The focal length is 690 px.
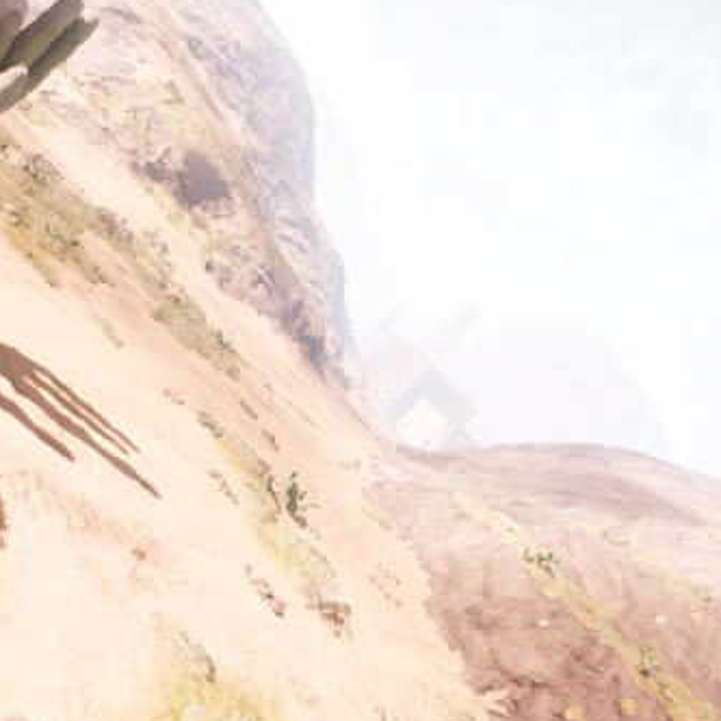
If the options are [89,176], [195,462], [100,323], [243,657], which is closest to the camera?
[243,657]

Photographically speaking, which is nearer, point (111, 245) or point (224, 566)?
point (224, 566)

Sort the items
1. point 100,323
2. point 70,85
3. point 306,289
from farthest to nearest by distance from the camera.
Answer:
point 306,289 → point 70,85 → point 100,323

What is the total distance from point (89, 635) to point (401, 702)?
19.7 ft

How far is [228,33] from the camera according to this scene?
6462 centimetres

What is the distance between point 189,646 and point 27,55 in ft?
17.5

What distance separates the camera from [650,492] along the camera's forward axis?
35169 millimetres

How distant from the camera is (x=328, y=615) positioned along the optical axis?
9.29m

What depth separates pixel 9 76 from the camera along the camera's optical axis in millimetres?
4986

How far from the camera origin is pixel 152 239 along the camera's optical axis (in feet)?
83.2

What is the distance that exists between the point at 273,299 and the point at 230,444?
102ft

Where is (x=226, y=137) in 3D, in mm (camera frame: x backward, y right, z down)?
(-49813, -10301, -16967)

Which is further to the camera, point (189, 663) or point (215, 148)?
point (215, 148)

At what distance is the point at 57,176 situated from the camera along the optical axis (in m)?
19.2

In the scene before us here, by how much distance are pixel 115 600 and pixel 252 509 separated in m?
4.85

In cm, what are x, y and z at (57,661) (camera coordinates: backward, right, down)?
(-426, -188, 181)

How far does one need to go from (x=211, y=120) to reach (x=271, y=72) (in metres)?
28.7

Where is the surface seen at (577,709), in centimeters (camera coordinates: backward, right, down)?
(-1245, 335, 550)

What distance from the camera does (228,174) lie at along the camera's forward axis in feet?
142

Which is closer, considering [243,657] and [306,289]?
[243,657]

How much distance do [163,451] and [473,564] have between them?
10.5 meters

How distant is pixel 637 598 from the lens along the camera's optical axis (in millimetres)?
19073

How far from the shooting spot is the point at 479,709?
1163cm
